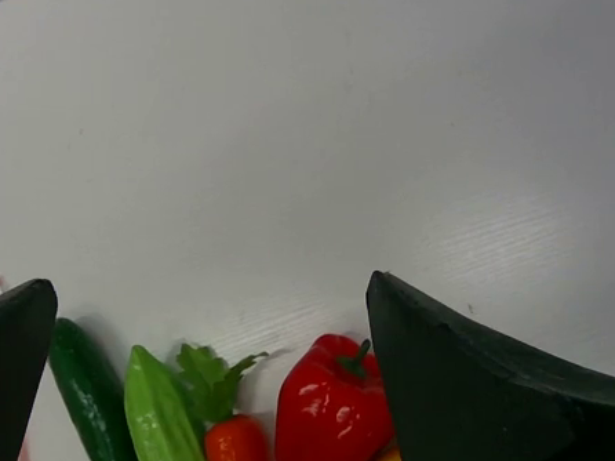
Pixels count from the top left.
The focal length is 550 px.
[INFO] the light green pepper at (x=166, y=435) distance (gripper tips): 268 mm
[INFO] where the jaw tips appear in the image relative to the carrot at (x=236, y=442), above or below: above
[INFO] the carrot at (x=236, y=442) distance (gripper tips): 257 mm
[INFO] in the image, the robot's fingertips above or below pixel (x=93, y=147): below
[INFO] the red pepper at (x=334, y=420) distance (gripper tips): 204 mm
